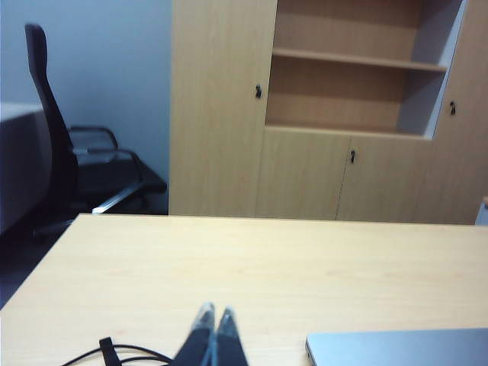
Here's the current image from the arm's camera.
Aligning with the laptop. Lateral correction? Vertical correction, in cm? Tell me briefly.
Shift it 25.6 centimetres to the right and 29.9 centimetres down.
Along the approach direction, how far must the gripper still advance to reach the laptop, in cm? Tell me briefly.
About 21.1 centimetres along the axis.
